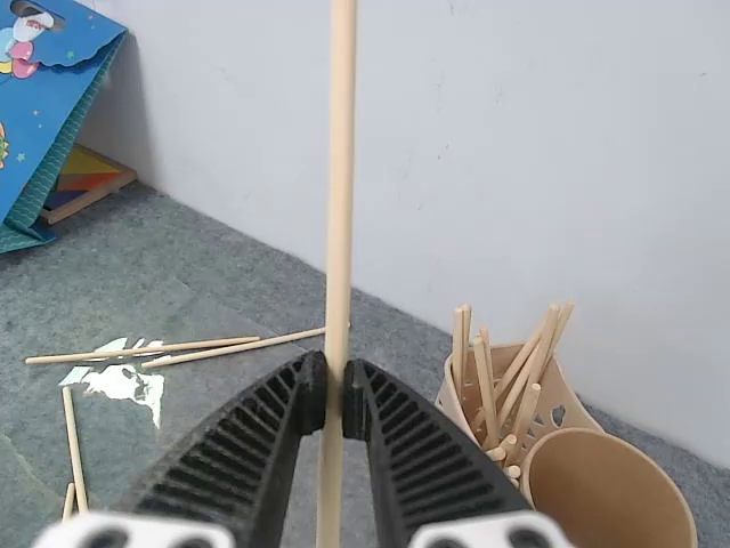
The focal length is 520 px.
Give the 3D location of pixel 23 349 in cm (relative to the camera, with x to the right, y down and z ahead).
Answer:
(-28.7, 7.0, 44.6)

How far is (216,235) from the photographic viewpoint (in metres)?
0.568

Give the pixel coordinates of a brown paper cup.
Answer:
(605, 497)

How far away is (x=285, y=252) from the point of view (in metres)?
0.563

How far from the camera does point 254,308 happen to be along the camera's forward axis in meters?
0.502

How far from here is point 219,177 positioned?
1.840 feet

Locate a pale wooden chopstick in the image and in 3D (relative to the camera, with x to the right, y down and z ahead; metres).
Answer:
(340, 171), at (-0.004, -0.023, 0.124)

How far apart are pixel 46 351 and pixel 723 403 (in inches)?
22.49

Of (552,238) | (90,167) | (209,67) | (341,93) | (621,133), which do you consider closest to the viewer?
(341,93)

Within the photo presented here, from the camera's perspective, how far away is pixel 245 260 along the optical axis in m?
0.545

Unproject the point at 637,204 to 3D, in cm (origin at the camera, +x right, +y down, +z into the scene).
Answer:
(19.5, -4.4, 36.5)

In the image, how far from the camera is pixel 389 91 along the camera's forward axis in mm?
406

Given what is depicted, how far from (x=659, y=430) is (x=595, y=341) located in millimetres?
107

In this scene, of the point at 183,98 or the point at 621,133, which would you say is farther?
the point at 183,98

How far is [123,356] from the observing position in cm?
45.1

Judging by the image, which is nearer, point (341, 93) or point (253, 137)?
point (341, 93)

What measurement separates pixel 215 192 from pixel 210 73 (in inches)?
5.47

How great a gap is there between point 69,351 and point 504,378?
1.194 ft

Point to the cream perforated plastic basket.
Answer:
(559, 426)

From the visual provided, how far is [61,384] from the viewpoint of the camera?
0.428 m
